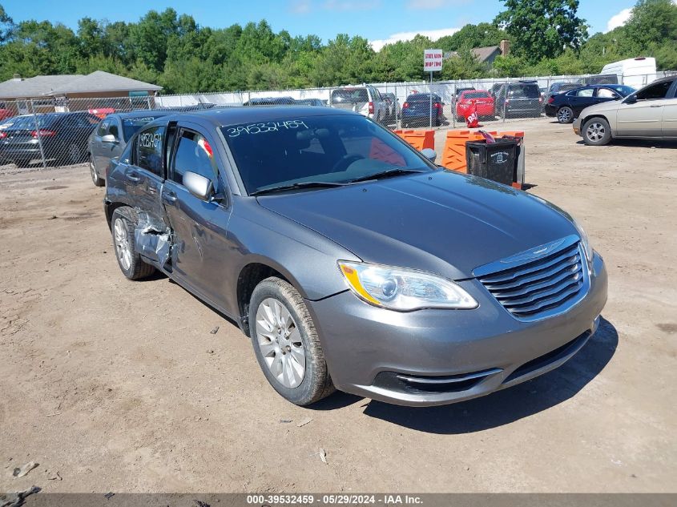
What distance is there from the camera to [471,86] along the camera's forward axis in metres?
38.5

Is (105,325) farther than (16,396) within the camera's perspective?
Yes

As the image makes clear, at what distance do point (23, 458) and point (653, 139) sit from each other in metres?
15.7

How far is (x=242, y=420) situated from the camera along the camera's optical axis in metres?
3.36

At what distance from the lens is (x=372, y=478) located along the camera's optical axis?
280 centimetres

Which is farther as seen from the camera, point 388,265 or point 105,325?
point 105,325

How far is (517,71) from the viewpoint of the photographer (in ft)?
189

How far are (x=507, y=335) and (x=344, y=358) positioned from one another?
830 mm

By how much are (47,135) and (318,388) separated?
16.5 meters

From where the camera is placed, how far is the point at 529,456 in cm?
287

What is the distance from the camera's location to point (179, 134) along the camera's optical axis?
460 centimetres

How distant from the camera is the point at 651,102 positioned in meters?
13.4

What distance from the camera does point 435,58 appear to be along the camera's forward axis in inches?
954

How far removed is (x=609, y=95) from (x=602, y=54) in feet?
166

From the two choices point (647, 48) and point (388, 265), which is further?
point (647, 48)

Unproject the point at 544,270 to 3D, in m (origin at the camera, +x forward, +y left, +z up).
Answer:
(3.03, -1.12, -0.09)

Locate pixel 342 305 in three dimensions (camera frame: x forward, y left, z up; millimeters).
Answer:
(2865, -21, -268)

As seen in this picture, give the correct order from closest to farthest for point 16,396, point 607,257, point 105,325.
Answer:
1. point 16,396
2. point 105,325
3. point 607,257

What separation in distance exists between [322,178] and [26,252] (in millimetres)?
5396

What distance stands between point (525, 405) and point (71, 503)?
2.51m

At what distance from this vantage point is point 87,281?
6.06 meters

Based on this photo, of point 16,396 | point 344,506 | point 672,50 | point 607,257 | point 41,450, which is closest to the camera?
point 344,506

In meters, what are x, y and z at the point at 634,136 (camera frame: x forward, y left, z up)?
(14.07, -7.48, 2.95)
